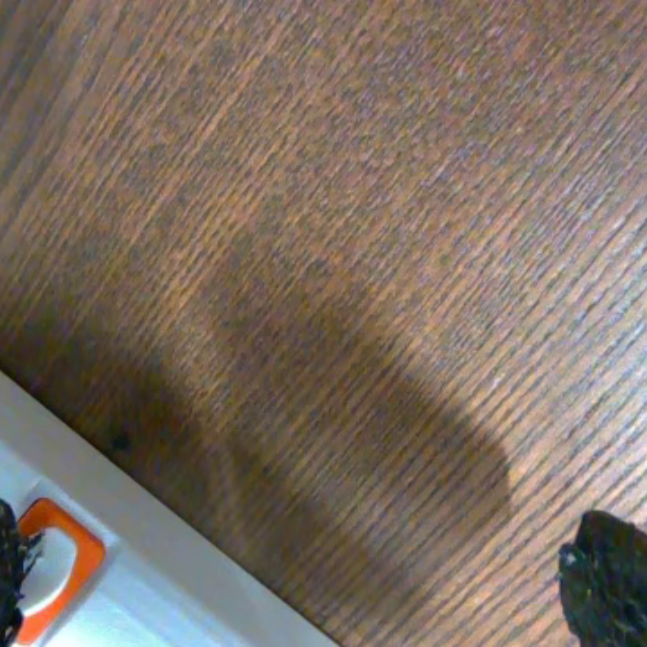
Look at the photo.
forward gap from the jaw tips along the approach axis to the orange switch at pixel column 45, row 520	6 mm.
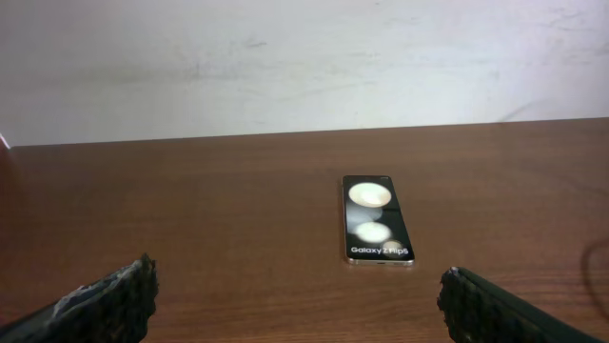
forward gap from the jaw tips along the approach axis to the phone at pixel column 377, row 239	206 mm.
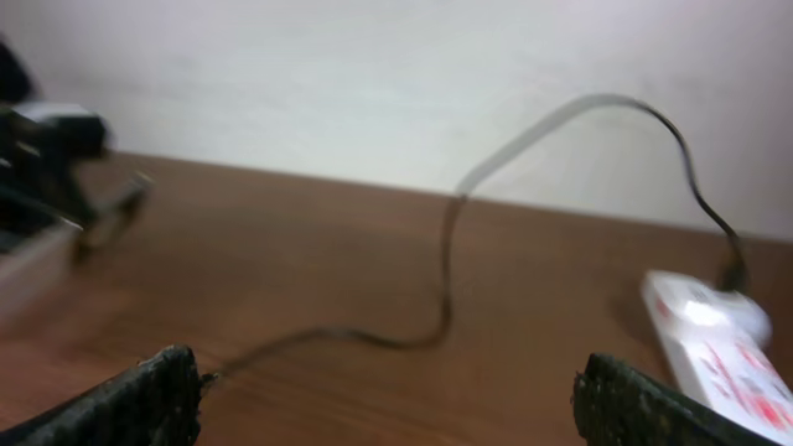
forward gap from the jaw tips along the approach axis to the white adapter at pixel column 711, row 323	176 mm.
